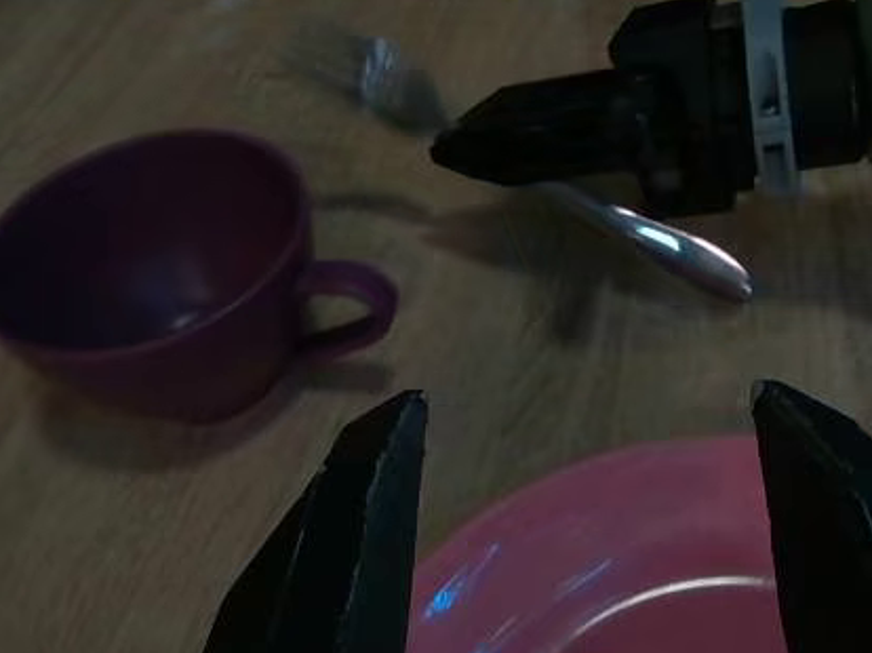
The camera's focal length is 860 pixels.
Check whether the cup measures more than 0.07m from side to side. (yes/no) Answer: yes
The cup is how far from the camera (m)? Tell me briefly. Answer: The range from the camera to the cup is 0.314m.
